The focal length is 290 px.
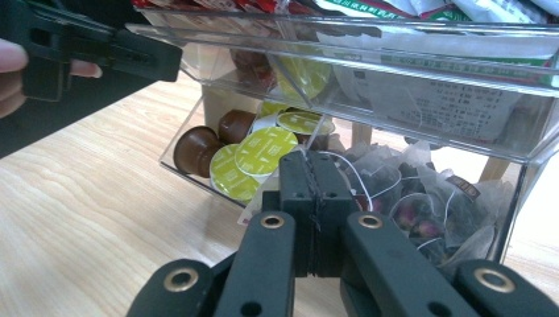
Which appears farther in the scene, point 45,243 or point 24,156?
point 24,156

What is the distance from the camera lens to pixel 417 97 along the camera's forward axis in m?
0.15

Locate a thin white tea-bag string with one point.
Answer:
(361, 182)

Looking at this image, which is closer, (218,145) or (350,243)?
(350,243)

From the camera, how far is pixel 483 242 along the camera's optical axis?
0.528 ft

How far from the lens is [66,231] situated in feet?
1.04

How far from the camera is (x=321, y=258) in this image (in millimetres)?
81

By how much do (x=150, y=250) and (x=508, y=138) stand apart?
0.981ft

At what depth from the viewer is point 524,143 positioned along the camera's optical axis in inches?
5.48

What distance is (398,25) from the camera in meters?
0.12

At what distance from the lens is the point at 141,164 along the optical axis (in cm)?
39.9

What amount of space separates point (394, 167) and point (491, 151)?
66mm

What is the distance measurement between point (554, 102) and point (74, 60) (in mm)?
233

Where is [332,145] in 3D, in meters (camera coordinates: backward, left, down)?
(-0.240, -0.045, -0.010)

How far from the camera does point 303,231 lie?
8.0cm

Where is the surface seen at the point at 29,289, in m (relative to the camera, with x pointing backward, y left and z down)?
(-0.266, 0.233, 0.123)

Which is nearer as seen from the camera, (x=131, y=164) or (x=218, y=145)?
(x=218, y=145)

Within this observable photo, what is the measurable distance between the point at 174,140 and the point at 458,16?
0.777ft
